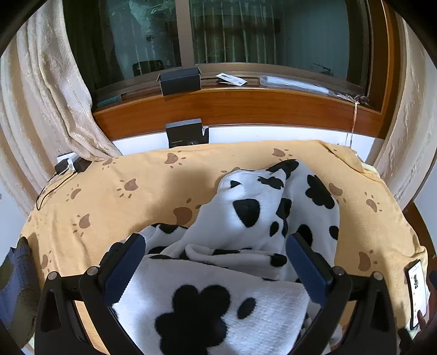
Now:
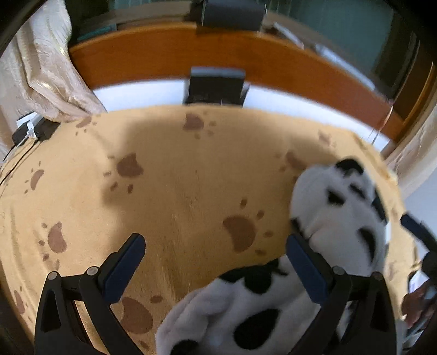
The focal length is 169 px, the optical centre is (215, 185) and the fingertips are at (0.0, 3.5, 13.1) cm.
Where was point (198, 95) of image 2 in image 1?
[174, 140]
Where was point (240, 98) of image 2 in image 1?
[204, 137]
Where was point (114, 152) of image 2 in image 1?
[124, 178]
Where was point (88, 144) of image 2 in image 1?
[109, 174]
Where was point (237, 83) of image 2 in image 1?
[197, 127]
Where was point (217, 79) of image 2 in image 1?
[183, 127]
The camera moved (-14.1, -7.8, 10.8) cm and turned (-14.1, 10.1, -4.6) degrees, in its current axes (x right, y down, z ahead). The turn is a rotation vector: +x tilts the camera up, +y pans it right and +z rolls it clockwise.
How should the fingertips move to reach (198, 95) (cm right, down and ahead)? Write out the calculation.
In image 1: (174, 140)
Lens distortion: large, but it mostly cancels out here
Without the rotation = (174, 140) rotated by (14.1, -10.1, 4.6) degrees = (140, 81)
Shift in x = 140 - 198 = -58 px
Pixels from centre = 140 - 215 = -75 px
Depth = (focal length * move right - pixels from centre * move ahead) / shift = (169 * (-14.1) - (-75) * 10.8) / (-58) = (-2382.9 - (-810)) / (-58) = -1572.9 / (-58) = 27.1 cm
Right of the camera: about -3.1 cm
Down from the camera: about -16.1 cm
From the fingertips = (right, down, depth) - fingertips = (-3.1, -16.1, 27.1) - (0.0, 3.5, 13.1) = (-3.1, -19.6, 14.0) cm
Between the fingers? no
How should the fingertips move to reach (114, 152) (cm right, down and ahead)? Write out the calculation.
In image 1: (124, 178)
Lens distortion: too large to triangulate
Depth by eye: about 21.9 cm
Right of the camera: about -15.2 cm
Down from the camera: about -5.0 cm
From the fingertips = (right, down, depth) - fingertips = (-15.2, -5.0, 21.9) - (0.0, 3.5, 13.1) = (-15.2, -8.5, 8.8) cm
Between the fingers? no
